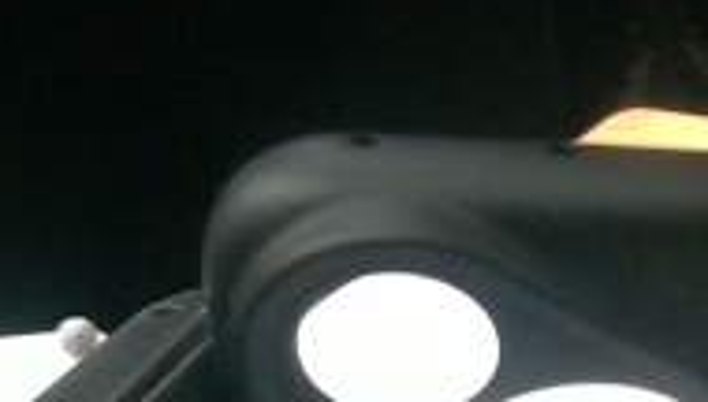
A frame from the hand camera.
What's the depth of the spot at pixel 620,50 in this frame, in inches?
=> 60.9 in
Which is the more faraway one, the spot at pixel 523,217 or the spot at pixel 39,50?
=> the spot at pixel 39,50
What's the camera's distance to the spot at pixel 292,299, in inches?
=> 2.9 in
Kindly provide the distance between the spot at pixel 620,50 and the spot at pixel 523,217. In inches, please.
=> 62.5 in
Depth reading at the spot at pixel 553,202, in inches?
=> 2.7 in
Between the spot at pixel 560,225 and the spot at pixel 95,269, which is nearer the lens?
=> the spot at pixel 560,225
